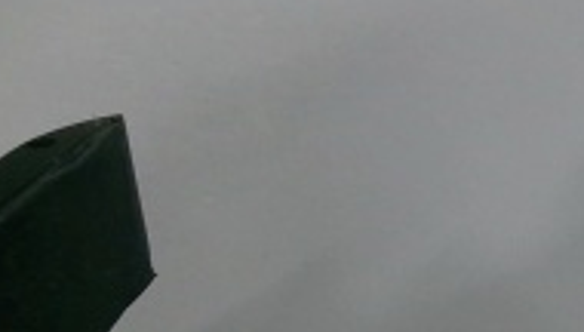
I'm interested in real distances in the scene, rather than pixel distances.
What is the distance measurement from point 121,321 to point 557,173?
0.091 metres

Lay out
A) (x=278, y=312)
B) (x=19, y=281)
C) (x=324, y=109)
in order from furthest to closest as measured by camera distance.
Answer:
(x=324, y=109)
(x=278, y=312)
(x=19, y=281)

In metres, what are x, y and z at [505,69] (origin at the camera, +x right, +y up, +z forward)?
(0.050, 0.023, 0.152)

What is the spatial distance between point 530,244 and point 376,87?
5.0 cm

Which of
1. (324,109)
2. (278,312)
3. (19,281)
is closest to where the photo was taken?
(19,281)

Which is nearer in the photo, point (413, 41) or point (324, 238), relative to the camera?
point (324, 238)

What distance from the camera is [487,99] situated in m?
0.148

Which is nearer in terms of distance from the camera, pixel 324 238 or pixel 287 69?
pixel 324 238

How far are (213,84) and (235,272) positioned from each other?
0.046 metres

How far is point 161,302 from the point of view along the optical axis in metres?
0.129

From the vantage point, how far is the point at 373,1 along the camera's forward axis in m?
0.166

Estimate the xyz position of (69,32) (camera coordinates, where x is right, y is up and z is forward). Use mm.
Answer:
(-51, 31, 167)

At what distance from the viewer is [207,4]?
169 millimetres

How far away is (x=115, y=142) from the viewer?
0.090m

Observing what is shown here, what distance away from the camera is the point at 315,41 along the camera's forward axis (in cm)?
16.0

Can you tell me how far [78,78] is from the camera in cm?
15.9

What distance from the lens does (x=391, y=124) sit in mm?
146

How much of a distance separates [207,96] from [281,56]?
0.064 feet

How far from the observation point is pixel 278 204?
0.138m

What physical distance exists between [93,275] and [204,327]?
45 millimetres

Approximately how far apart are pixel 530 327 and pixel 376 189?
0.041m

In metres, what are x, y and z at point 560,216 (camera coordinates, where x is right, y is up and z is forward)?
(0.055, -0.011, 0.131)

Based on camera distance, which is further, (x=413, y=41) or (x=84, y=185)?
(x=413, y=41)
